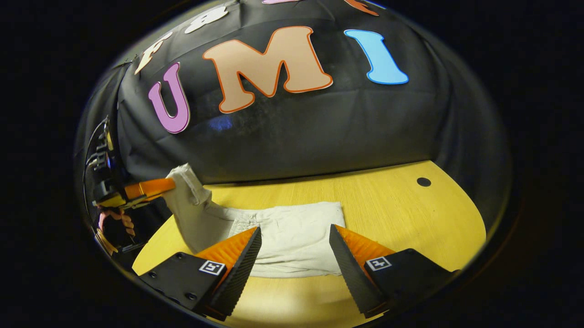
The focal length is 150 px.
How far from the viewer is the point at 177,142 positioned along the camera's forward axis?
0.50 m

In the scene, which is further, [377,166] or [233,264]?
[377,166]

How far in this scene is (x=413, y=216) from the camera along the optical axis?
269 millimetres

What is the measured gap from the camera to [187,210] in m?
0.30

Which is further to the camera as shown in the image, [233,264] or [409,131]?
[409,131]

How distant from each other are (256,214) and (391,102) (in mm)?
584

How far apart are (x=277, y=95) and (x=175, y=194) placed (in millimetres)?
422

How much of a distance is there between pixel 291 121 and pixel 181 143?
0.49m

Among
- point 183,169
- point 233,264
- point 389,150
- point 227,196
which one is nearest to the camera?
point 233,264

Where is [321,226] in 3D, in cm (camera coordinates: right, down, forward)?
(6.7, 15.5, 31.2)

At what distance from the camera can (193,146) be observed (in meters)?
0.51

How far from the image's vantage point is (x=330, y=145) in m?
0.46

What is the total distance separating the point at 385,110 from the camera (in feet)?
1.20

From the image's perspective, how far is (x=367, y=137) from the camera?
0.42 meters

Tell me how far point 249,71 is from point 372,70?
15.07 inches

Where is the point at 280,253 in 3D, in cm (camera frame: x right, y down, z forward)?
(-2.7, 21.1, 26.5)

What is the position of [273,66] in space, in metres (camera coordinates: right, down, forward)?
(-0.056, -0.341, 0.331)

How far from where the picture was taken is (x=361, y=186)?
0.45 meters

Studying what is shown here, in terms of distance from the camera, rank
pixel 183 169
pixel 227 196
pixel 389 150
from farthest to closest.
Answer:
1. pixel 227 196
2. pixel 389 150
3. pixel 183 169

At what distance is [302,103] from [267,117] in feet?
0.39

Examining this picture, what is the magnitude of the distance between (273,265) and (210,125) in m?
0.53

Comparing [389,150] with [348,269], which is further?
[389,150]

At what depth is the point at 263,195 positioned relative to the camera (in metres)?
0.53
